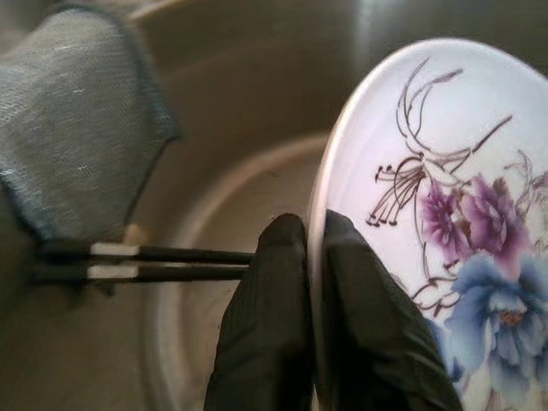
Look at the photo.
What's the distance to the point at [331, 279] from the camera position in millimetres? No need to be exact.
68

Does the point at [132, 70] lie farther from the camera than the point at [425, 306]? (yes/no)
yes

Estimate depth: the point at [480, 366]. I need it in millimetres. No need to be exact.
128

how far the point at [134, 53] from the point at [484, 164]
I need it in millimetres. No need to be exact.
208

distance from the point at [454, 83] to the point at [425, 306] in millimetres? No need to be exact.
85

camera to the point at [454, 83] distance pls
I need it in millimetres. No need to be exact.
134

